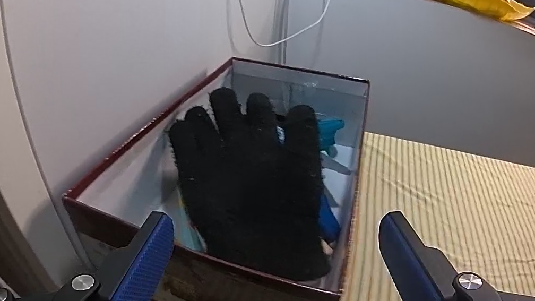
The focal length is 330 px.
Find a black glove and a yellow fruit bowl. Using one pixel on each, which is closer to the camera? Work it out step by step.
Black glove: pixel (251, 191), depth ≈ 23.0 cm
Yellow fruit bowl: pixel (488, 4), depth ≈ 54.2 cm
Comparison: 23.0 < 54.2
Closer: black glove
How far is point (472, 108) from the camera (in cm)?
66.3
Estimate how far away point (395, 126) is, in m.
0.739
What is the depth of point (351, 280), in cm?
25.6
